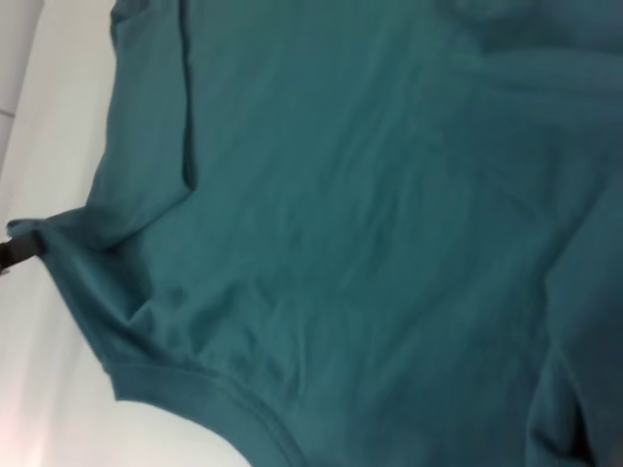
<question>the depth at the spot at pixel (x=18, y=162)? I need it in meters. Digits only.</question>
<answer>0.742</answer>
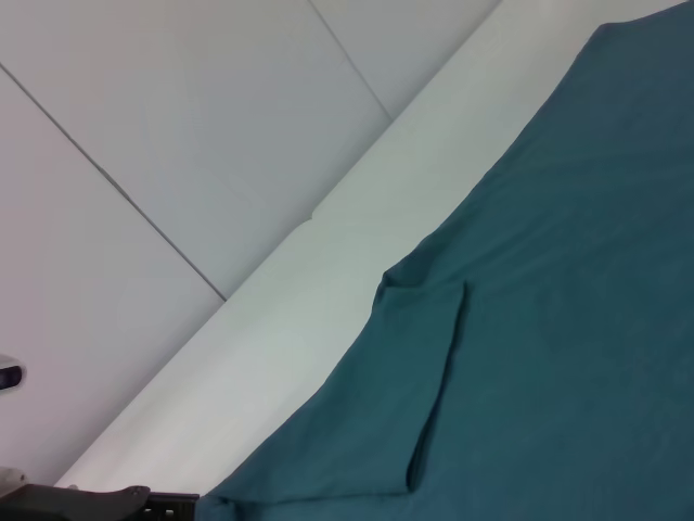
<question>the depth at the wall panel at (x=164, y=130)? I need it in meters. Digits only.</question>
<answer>0.843</answer>
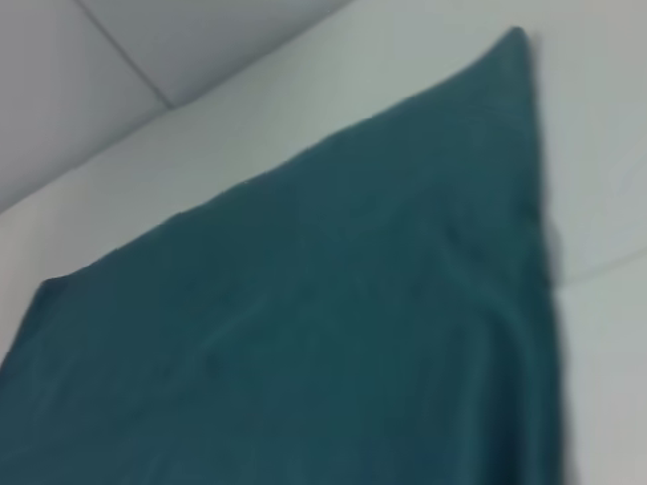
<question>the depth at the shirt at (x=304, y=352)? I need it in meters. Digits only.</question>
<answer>0.463</answer>
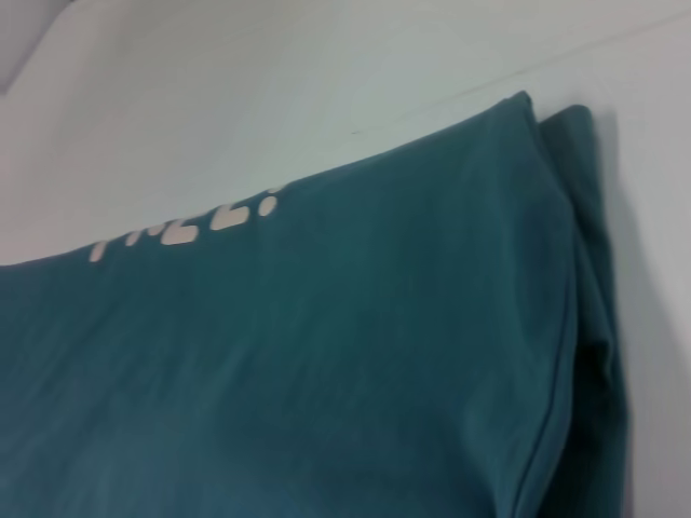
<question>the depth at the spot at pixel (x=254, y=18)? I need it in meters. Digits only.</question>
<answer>0.621</answer>
